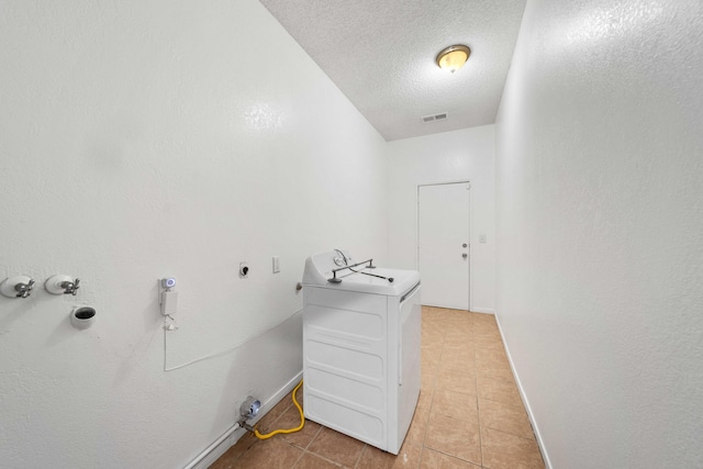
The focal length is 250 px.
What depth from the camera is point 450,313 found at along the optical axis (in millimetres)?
3627

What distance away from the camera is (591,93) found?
0.83 meters

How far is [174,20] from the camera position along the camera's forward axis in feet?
3.86

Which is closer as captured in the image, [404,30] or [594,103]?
[594,103]

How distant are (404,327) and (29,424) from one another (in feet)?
4.80

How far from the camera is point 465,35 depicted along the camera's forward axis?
1.95 meters

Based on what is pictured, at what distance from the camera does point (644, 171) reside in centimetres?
59

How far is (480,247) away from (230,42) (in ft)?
12.0

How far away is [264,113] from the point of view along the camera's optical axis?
5.53 feet

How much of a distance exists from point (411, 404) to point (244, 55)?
2.46 meters

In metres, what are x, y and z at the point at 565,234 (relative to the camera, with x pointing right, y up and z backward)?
(0.92, 0.00, -1.06)

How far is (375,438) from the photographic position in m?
1.40

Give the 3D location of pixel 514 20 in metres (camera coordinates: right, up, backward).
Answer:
(1.19, 1.57, -1.80)

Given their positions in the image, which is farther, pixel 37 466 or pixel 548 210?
pixel 548 210

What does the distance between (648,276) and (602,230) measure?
244 millimetres

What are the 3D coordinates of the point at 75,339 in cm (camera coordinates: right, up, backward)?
(-99, -38, -88)

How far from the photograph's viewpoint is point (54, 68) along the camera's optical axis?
83cm

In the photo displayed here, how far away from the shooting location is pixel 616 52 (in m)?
0.69

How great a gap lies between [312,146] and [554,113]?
1.67 metres

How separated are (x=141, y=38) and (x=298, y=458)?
2178 millimetres

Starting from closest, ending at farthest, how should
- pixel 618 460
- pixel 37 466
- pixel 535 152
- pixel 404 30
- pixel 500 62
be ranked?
pixel 618 460
pixel 37 466
pixel 535 152
pixel 404 30
pixel 500 62

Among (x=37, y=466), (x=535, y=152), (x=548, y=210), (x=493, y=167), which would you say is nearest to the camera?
(x=37, y=466)
